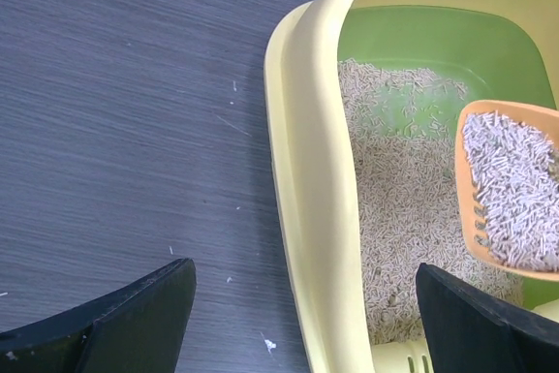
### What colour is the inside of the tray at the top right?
Green.

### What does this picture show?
A gripper is near a litter tray with a pale yellow rim, and an orange scoop full of pale pellets is held over the tray, which sits on a dark wood-grain surface.

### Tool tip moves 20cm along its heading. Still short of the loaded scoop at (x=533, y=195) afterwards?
no

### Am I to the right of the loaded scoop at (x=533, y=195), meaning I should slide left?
no

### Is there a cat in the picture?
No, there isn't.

